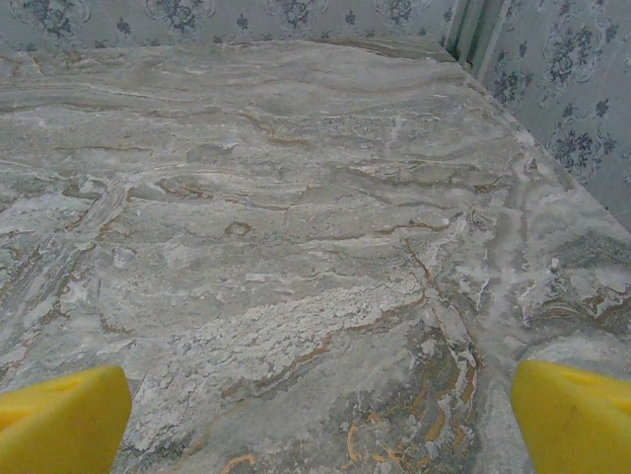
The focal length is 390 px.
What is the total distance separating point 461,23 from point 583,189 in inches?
10.61

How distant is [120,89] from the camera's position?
32.3cm

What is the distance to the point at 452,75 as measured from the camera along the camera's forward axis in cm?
36.7

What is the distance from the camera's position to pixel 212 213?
23.0 cm

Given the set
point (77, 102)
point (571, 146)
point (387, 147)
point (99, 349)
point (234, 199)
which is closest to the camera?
point (99, 349)

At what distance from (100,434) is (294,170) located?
0.658 ft

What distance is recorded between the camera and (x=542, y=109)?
0.373m

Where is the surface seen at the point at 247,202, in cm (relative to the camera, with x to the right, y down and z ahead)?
(-4.2, -2.1, 23.8)

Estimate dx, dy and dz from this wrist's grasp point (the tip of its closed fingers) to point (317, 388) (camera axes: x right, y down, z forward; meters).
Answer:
(-0.001, 0.029, 0.070)

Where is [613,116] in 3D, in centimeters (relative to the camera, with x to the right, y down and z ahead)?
(23.7, -9.7, 30.4)

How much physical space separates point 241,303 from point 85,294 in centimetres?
7.7

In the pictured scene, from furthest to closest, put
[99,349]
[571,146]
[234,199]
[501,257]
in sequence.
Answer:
1. [571,146]
2. [234,199]
3. [501,257]
4. [99,349]

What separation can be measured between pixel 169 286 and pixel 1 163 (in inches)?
6.47

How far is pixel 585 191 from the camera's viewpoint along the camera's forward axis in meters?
0.258

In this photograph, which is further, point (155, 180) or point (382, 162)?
point (382, 162)

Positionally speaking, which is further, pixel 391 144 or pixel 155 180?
pixel 391 144

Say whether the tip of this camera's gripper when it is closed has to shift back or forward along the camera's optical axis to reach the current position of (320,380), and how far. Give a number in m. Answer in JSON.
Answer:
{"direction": "forward", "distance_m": 0.072}

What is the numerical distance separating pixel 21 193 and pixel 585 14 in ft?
1.454

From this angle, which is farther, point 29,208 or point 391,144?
point 391,144

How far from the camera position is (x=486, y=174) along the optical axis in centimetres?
26.7

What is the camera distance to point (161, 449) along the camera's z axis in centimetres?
14.5

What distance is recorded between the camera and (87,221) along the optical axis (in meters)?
0.221

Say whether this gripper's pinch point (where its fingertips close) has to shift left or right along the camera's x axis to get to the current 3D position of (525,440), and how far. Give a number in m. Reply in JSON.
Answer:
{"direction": "right", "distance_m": 0.048}

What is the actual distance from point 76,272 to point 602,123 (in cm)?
39.4

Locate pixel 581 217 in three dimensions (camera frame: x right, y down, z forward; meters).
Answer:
(0.167, -0.012, 0.241)

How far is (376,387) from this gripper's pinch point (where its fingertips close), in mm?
81

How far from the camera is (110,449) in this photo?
0.087 m
